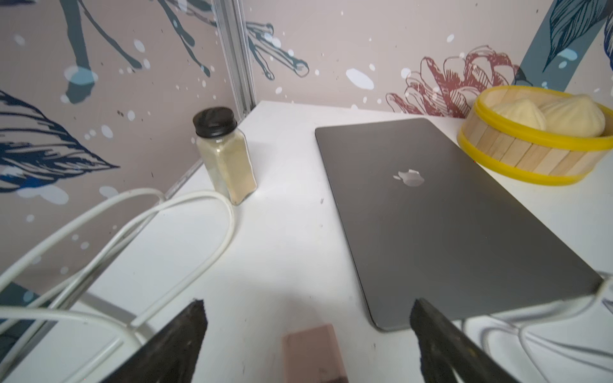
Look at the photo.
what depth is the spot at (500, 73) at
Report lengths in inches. 15.7 in
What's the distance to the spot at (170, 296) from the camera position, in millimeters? 199 mm
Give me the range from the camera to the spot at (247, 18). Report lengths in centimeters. 43.8 cm
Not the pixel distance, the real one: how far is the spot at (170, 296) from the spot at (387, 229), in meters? 0.223 m
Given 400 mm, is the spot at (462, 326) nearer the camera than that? yes
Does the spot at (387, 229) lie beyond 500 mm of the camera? no
